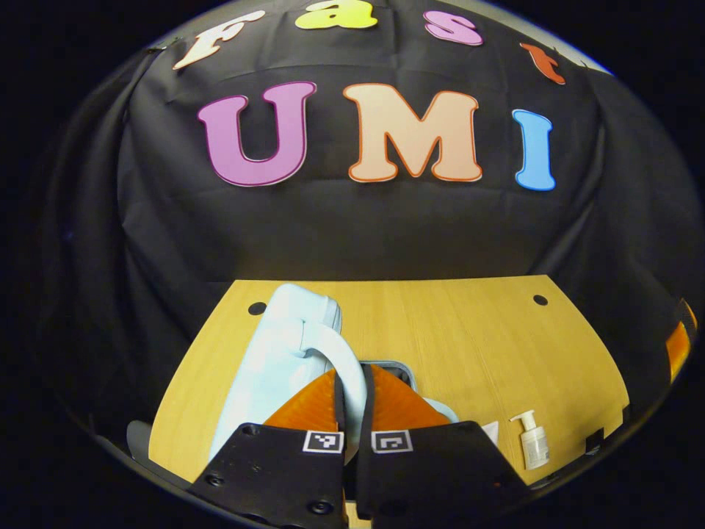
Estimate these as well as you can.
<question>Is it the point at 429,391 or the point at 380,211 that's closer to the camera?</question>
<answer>the point at 429,391</answer>
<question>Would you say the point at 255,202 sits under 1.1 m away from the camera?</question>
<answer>yes</answer>
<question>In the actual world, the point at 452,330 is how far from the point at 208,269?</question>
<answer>0.765 m</answer>
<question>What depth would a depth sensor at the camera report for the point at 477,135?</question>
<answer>0.452 m</answer>
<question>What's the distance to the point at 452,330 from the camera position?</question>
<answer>0.494 m</answer>
